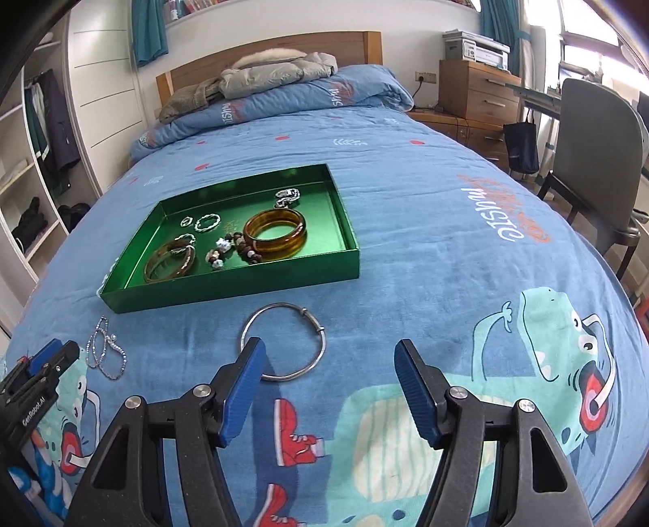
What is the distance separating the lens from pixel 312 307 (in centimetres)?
21.3

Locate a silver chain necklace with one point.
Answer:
(106, 349)

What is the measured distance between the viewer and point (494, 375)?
0.499 feet

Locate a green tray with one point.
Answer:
[226,283]

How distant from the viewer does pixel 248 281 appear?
21.7 cm

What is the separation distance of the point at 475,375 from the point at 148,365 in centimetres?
28.1

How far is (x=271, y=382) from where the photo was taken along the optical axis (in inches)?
6.66

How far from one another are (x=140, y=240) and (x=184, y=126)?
1.10 m

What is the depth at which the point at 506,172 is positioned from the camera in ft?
4.70

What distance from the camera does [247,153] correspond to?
565 millimetres

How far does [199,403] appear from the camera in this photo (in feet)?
0.21

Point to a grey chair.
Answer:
(596, 162)

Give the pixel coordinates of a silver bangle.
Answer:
[284, 344]

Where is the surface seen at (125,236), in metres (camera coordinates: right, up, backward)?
(-0.384, 0.074, -0.347)

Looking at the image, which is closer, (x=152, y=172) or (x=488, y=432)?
(x=488, y=432)

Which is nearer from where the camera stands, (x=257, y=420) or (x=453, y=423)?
(x=453, y=423)

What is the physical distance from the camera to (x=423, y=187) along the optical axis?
35.9 cm

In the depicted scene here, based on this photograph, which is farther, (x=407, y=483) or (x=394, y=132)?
(x=394, y=132)

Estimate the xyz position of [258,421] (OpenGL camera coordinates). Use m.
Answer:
(-0.050, -0.101, -0.149)

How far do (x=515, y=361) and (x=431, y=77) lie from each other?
1.99m

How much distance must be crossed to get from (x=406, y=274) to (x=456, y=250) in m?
0.07
